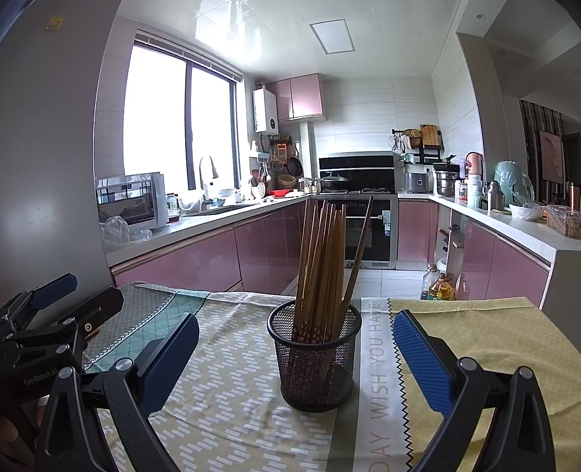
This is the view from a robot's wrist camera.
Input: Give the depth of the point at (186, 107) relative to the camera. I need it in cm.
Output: 168.3
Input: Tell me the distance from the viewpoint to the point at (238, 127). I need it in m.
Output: 2.385
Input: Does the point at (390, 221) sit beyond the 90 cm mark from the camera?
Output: Yes
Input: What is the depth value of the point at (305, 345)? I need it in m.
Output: 0.179
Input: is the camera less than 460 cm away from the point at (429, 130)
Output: Yes
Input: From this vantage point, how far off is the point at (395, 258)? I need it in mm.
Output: 2312
